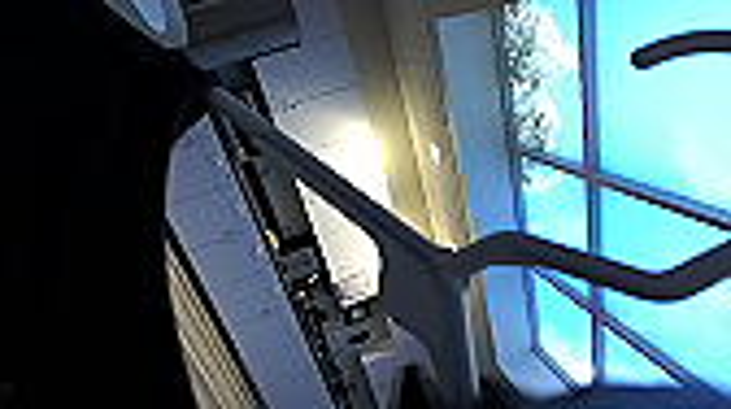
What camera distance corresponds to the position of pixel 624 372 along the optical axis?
4281 millimetres
